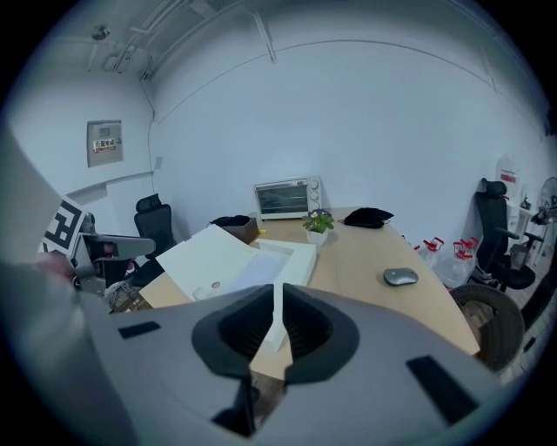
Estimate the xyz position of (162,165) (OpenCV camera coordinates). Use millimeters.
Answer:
(-1528, -733, 1315)

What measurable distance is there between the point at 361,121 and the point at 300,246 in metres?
0.95

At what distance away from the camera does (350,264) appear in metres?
0.38

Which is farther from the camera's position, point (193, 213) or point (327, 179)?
point (193, 213)

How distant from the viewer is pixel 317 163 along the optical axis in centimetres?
88.5

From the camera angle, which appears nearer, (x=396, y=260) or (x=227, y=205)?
(x=396, y=260)

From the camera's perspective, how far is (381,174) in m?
0.78

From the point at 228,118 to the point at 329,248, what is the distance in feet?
4.10

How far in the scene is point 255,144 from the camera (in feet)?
3.12

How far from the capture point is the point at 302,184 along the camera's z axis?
0.71 meters

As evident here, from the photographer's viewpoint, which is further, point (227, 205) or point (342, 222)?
point (227, 205)

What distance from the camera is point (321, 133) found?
0.80 meters

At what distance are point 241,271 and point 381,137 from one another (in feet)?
3.84

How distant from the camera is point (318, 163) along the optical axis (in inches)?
34.73

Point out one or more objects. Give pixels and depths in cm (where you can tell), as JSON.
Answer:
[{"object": "folder", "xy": [214, 258], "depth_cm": 47.7}, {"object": "mouse", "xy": [401, 277]}]

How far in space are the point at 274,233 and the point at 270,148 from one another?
676 mm

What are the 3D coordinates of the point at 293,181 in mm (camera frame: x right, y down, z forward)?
(88, -221, 722)

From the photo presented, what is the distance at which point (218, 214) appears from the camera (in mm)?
1331
